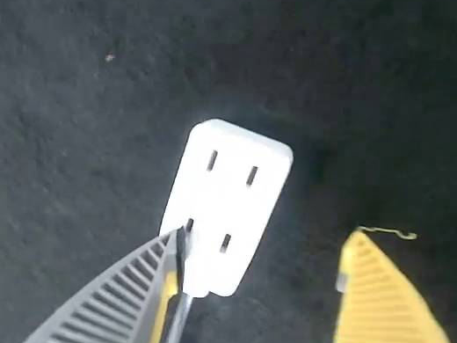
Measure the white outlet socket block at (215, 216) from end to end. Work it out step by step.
Actual size ~ 5.5 cm
Opposite edges: (186, 293), (248, 130)
Size in pixels = sqrt((248 - 186)**2 + (293 - 130)**2) = 174 px
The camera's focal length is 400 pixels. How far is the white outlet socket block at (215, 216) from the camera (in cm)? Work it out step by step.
Distance from the camera = focal length * actual size / size in pixels = 400 * 5.5 / 174 = 12.6 cm
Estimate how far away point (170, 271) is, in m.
0.11
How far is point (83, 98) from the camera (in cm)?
14.4
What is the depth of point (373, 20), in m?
0.12
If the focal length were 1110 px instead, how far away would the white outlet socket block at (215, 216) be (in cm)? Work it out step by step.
Distance from the camera = focal length * actual size / size in pixels = 1110 * 5.5 / 174 = 35.1 cm
